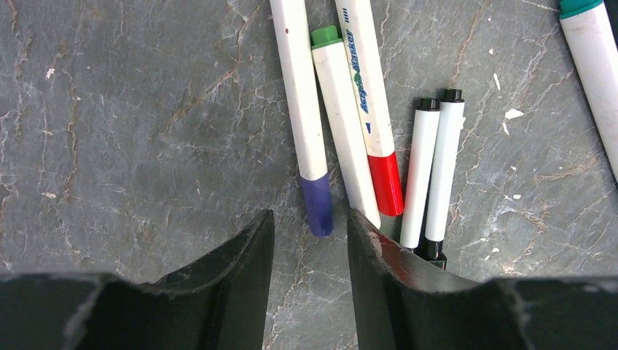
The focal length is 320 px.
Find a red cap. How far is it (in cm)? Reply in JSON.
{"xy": [385, 182], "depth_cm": 14.1}
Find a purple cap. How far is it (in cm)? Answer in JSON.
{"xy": [315, 201], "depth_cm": 14.7}
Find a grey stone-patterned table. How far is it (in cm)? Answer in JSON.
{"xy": [131, 131], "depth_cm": 14.3}
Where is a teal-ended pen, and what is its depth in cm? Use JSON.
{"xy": [594, 65], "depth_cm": 12.6}
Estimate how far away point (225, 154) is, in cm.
14.7
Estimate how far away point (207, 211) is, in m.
0.157
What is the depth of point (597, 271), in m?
0.172
